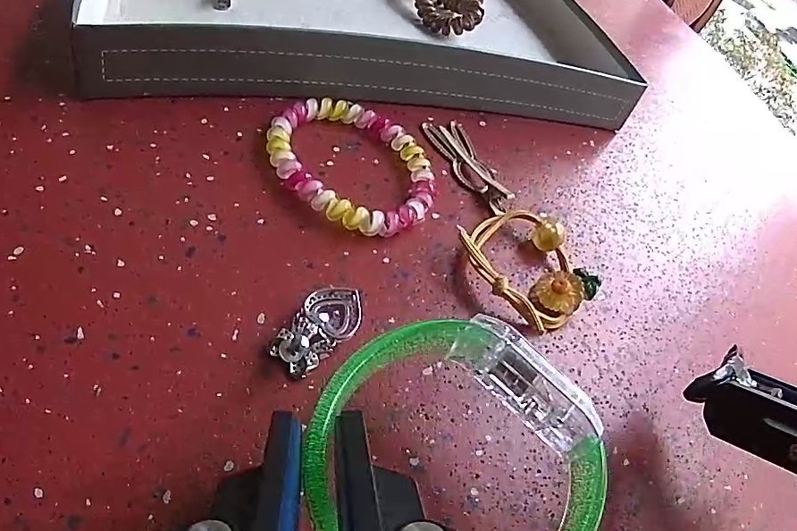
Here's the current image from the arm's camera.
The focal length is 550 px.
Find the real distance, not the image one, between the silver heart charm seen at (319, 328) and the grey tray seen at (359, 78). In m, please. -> Roughly 0.121 meters.
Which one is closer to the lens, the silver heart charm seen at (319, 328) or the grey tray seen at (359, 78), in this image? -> It's the silver heart charm.
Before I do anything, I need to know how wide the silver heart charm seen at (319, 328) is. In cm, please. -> roughly 1.6 centimeters
